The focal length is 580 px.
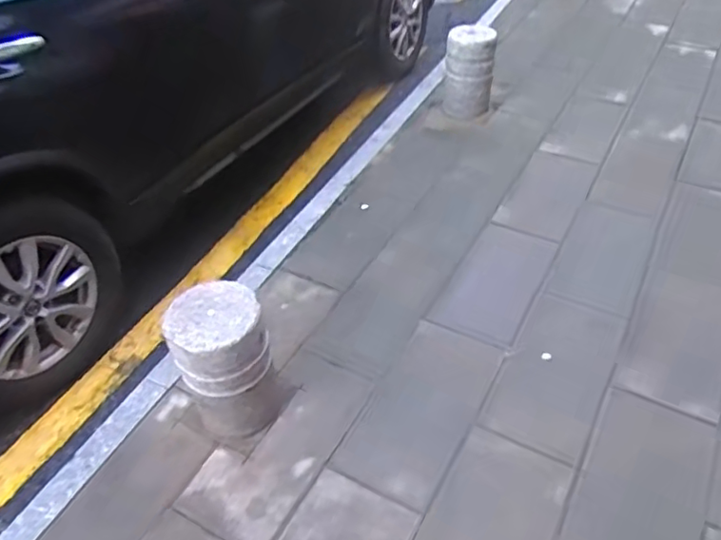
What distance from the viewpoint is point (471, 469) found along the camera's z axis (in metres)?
1.570

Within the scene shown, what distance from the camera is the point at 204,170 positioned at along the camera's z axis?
2.424 meters

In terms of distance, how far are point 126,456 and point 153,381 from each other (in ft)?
0.833

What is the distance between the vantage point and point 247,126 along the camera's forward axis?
2551mm

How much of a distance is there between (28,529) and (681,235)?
2301 mm

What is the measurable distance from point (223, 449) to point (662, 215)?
1.836 m

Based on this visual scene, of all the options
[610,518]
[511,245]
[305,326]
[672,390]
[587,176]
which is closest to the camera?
[610,518]

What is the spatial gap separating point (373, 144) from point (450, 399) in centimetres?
144.3

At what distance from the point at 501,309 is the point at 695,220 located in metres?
0.906

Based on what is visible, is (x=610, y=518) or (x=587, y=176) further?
(x=587, y=176)

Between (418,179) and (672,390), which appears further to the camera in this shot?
(418,179)

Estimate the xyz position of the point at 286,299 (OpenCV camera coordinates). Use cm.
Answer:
(-26.6, 10.8, 210.7)

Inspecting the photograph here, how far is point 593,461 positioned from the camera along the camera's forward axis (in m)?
1.556

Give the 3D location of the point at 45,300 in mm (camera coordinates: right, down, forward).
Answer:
(-1014, 99, 1879)

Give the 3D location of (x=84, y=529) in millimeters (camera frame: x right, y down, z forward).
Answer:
(-702, 659, 1485)

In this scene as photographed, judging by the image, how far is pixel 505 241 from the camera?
2.258 m

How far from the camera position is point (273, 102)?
2698mm

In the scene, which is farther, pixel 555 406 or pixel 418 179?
pixel 418 179

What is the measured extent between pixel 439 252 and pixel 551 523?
1.054 meters

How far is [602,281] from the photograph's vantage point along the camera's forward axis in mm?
2033

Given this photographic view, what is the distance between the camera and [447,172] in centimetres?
262.2

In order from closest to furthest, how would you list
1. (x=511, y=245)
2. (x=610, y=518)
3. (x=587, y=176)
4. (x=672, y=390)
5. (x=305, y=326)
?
(x=610, y=518) → (x=672, y=390) → (x=305, y=326) → (x=511, y=245) → (x=587, y=176)

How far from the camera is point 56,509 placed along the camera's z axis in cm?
152.1
